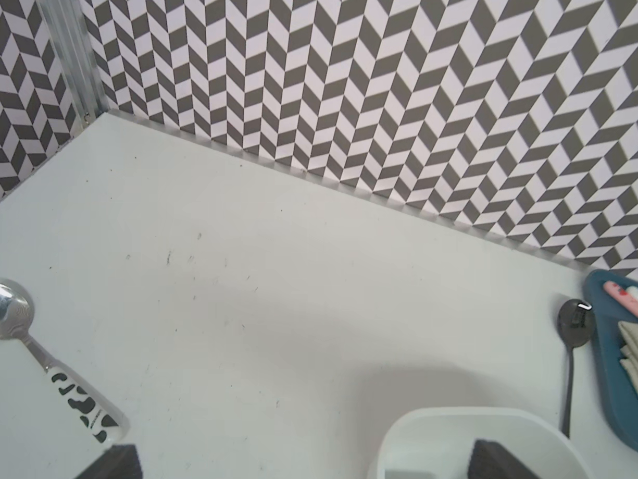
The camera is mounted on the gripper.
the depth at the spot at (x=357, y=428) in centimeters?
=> 31.2
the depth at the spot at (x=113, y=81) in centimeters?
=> 46.3
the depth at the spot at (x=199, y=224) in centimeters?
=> 40.8
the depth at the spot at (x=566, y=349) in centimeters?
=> 42.9
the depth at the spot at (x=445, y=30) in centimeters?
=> 36.6
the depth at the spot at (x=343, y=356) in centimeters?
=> 35.1
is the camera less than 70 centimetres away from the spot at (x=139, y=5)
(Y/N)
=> Y
